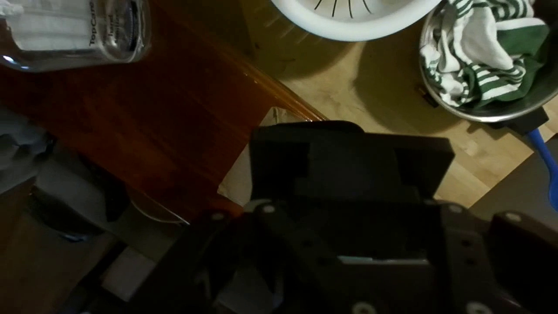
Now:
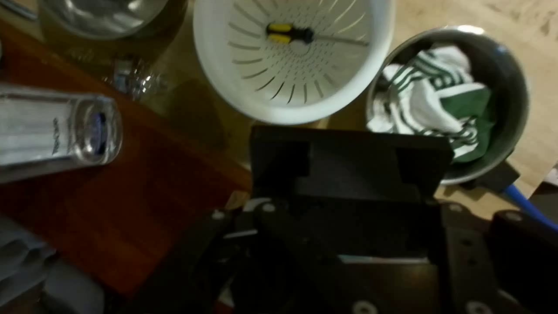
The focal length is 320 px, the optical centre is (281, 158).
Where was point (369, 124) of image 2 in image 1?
[422, 51]
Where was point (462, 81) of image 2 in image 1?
[524, 14]
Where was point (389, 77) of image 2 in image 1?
[451, 1]
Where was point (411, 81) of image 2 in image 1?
[472, 7]
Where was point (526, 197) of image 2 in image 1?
[544, 140]
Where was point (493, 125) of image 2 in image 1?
[541, 67]
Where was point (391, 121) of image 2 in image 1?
[439, 50]
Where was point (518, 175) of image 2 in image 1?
[546, 119]
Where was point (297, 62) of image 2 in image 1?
out of view
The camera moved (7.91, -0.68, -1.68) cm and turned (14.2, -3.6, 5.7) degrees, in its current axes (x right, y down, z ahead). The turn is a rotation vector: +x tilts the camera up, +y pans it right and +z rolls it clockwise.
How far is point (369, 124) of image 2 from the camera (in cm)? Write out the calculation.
In image 1: (422, 51)
Lens distortion: small
Corrected for the turn = (422, 51) rotated by (-14.2, 3.6, -5.7) degrees = (431, 118)
Disparity in x = 431 - 369 = 62 px
Pixels from centre = 431 - 281 = 150 px
Depth = (focal length · move right - pixels from centre · move ahead) / disparity = (320 · 7.91 - 150 · (-1.68)) / 62 = (2531.2 - (-252)) / 62 = 2783.2 / 62 = 44.9 cm
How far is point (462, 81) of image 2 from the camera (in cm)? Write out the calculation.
In image 1: (524, 14)
Lens distortion: small
Corrected for the turn = (524, 14) rotated by (-14.2, 3.6, -5.7) degrees = (523, 74)
Disparity in x = 523 - 462 = 61 px
Pixels from centre = 523 - 281 = 242 px
Depth = (focal length · move right - pixels from centre · move ahead) / disparity = (320 · 7.91 - 242 · (-1.68)) / 61 = (2531.2 - (-406.56)) / 61 = 2937.76 / 61 = 48.2 cm
